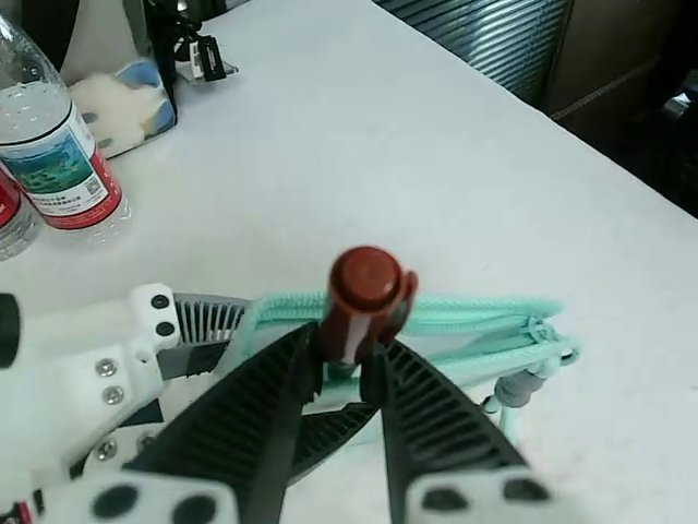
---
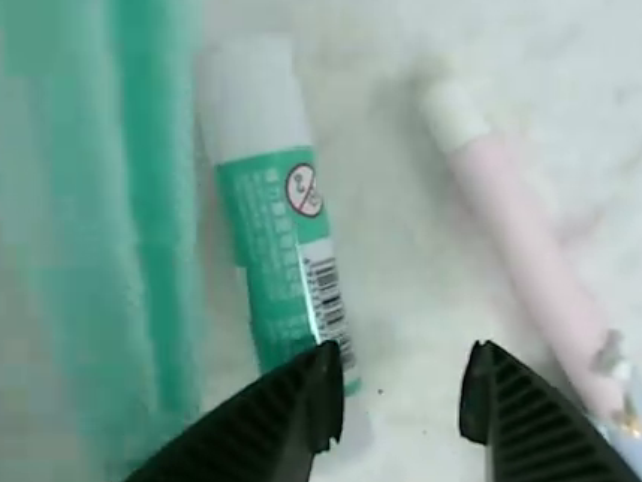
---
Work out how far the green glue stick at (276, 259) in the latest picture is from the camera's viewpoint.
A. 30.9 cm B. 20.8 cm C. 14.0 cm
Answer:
C
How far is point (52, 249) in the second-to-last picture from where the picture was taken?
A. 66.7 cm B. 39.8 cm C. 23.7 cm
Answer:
B
